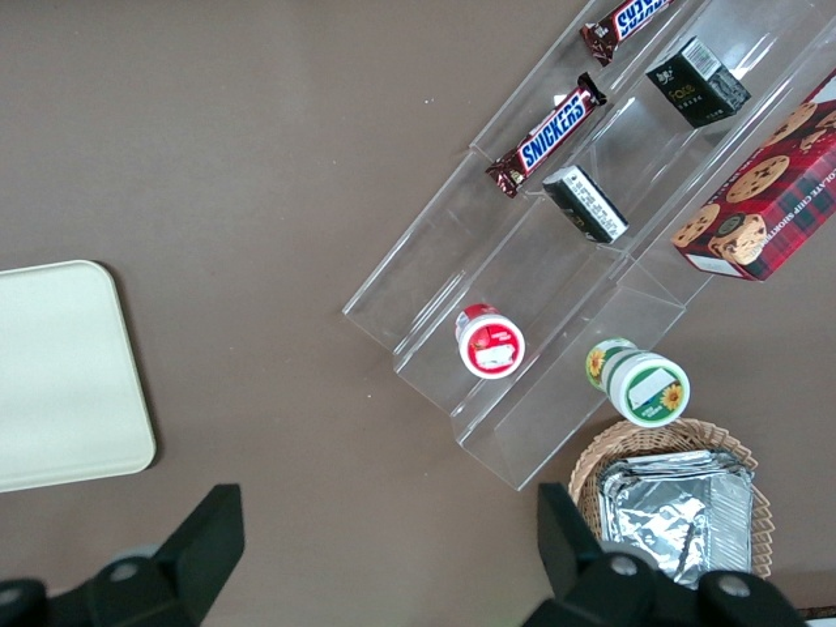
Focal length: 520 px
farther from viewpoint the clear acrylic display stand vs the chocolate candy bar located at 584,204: The clear acrylic display stand
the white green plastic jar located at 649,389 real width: 5.1 centimetres
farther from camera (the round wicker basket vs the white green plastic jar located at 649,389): The round wicker basket
